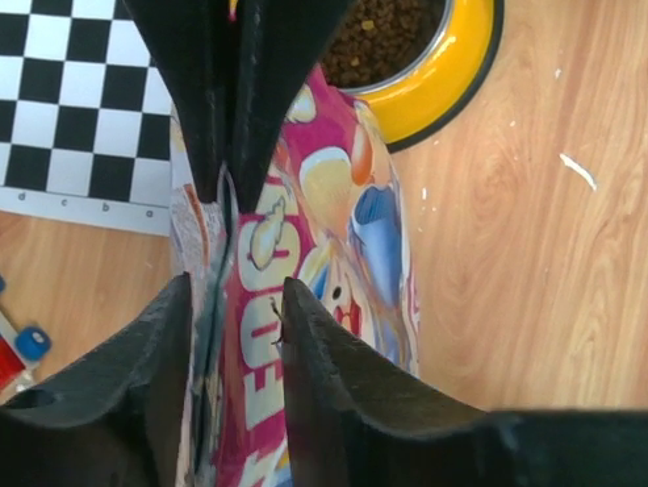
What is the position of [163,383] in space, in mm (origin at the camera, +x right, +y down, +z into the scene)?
(-23, 20, 81)

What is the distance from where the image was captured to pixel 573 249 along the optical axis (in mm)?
430

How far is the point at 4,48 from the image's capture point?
1.456 feet

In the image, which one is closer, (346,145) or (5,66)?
(346,145)

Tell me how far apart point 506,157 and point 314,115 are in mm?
261

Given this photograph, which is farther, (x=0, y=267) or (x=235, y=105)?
(x=0, y=267)

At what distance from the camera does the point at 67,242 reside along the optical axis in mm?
445

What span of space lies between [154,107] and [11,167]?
0.444ft

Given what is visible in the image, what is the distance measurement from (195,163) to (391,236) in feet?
0.58

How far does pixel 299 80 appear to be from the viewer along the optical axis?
103mm

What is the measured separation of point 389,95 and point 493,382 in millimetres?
218

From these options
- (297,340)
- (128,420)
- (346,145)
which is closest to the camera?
(128,420)

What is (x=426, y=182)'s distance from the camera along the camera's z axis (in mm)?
433

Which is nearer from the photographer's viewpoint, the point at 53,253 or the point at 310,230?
the point at 310,230

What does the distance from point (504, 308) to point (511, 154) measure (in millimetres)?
111

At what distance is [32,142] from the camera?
0.44 meters

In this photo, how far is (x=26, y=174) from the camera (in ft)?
1.46

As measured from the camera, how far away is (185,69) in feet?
0.32

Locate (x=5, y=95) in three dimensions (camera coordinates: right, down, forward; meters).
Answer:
(-0.269, -0.126, 0.444)

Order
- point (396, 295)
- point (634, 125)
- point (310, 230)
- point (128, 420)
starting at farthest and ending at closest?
point (634, 125), point (396, 295), point (310, 230), point (128, 420)

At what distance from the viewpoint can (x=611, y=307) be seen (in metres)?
0.43

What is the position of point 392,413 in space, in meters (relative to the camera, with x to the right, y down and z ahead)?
(0.008, 0.021, 0.072)

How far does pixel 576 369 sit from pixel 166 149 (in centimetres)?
34.2
